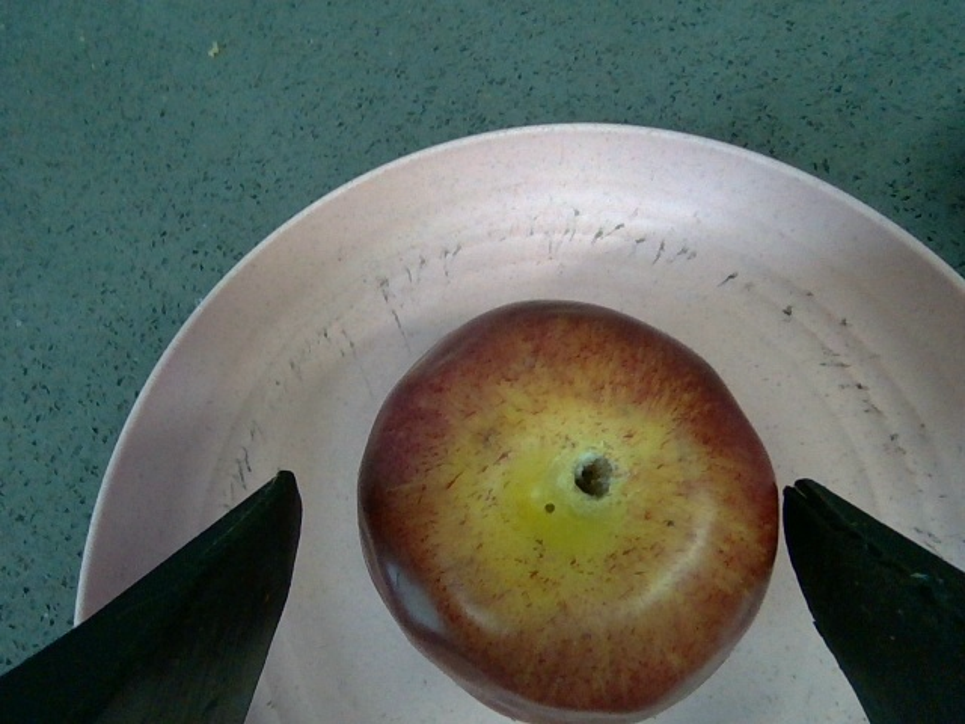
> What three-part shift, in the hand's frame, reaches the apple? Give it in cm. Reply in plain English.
0.4cm right, 1.1cm up and 1.1cm back in the gripper frame.
